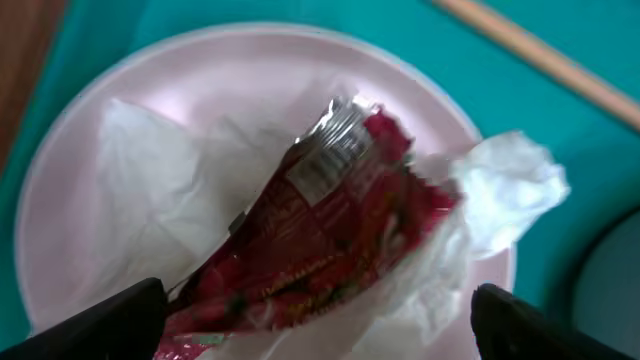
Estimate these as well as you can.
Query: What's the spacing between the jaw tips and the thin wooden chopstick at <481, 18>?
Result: 12.4 centimeters away.
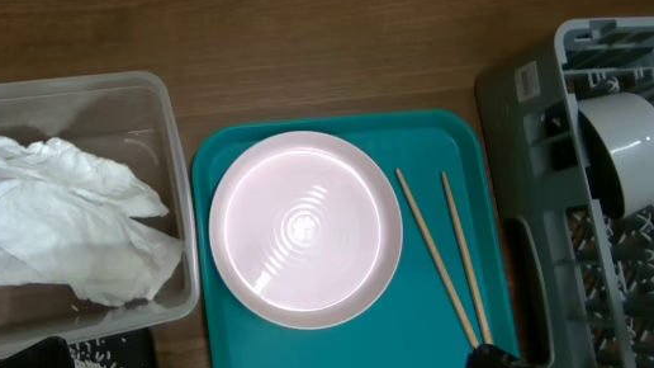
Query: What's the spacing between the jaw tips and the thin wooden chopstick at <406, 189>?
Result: 37.0 centimeters away.
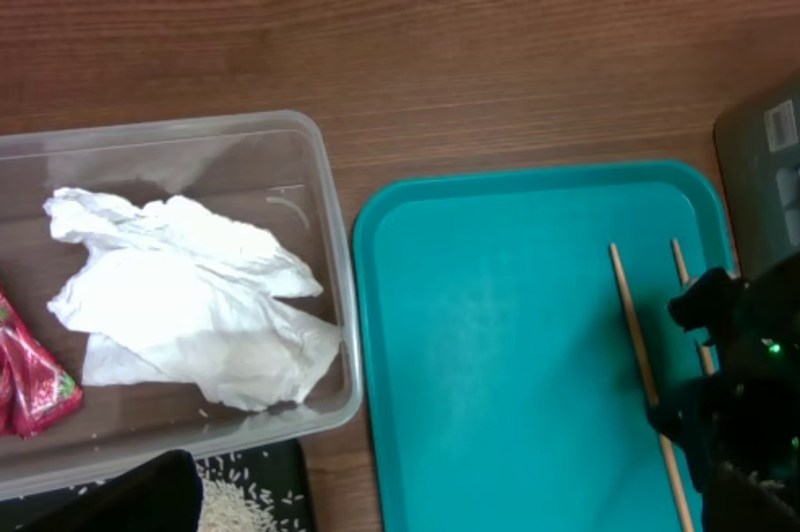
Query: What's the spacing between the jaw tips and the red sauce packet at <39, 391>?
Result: 35.6 centimeters away.
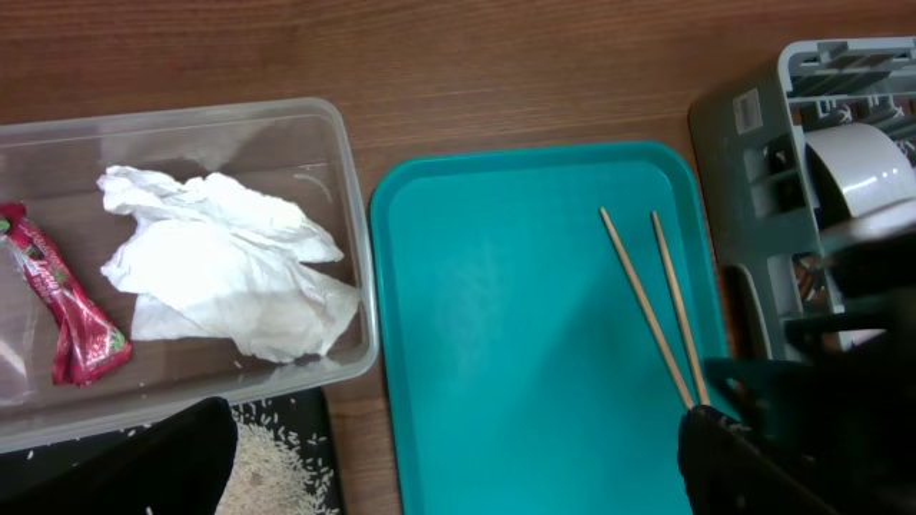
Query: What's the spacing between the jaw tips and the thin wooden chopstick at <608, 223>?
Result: 37.2 centimeters away.
